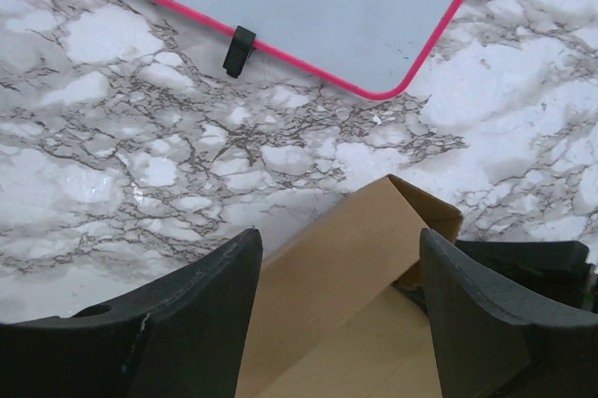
Give the depth of the cardboard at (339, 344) relative to the camera. (in centimeters) Roughly is fine. Digits only. Answer: 31
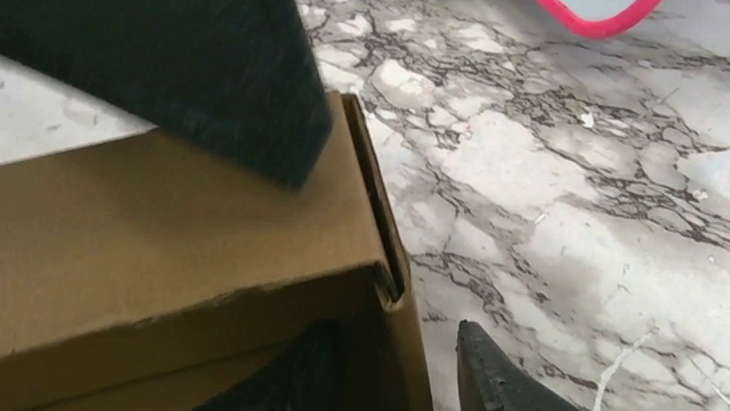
Give the depth of the cardboard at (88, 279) relative to the camera. (in centimeters) Roughly is fine. Digits only. Answer: 9
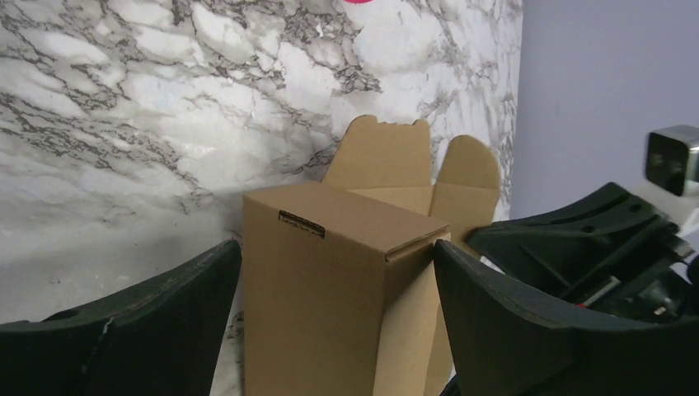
Give the depth of the box at (340, 285) relative to the camera. (in centimeters) Roughly is fine. Digits only. Answer: 14
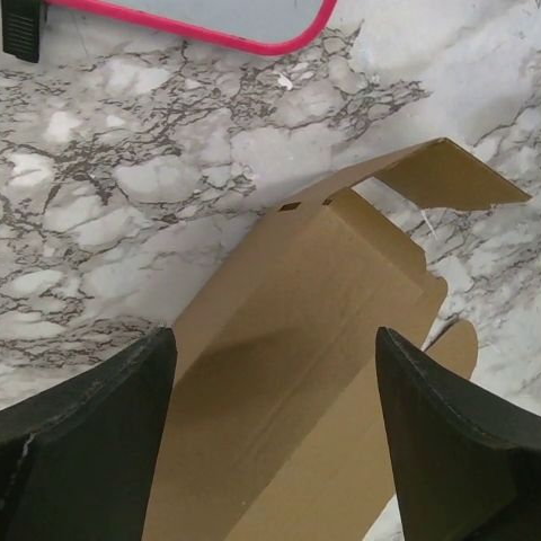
Give the depth of the cardboard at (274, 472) relative to the camera. (in centimeters) Roughly is fine. Digits only. Answer: 17
